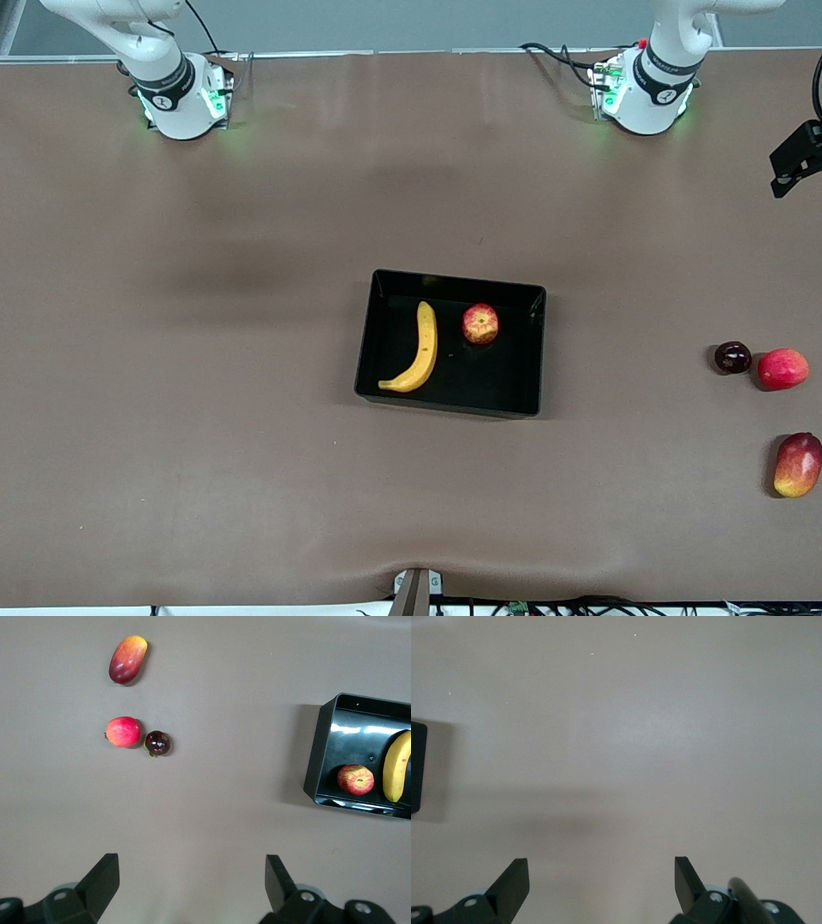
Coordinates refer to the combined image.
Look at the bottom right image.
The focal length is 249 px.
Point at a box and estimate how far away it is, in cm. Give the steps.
Pixel: (416, 768)
Endpoints: (419, 722), (419, 810)
Span in pixels = 810 - 722 = 88 px
Real span: about 21.8 cm
Distance from the camera = focal length * real span / span in pixels = 249 * 21.8 / 88 = 61.7 cm
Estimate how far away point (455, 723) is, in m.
0.61
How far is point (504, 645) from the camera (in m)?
0.60
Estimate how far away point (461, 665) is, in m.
0.60
